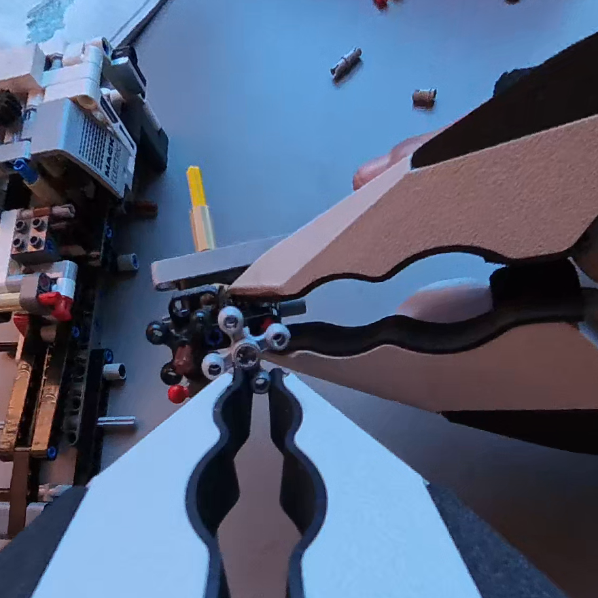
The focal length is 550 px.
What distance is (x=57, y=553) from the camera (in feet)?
0.24

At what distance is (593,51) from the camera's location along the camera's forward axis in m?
0.12

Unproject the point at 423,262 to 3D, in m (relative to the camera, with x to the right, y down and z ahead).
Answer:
(0.052, -0.010, 0.245)

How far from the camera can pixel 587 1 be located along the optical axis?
0.29 metres

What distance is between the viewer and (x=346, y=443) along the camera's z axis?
10.5cm

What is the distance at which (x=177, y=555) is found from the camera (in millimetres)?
74

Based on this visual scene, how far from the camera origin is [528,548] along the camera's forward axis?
0.590 feet

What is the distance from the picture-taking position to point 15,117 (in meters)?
0.24

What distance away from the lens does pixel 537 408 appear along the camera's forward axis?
5.52 inches

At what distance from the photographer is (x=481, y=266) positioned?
0.24 metres

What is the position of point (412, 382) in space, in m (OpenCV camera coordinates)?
(0.031, 0.025, 0.149)
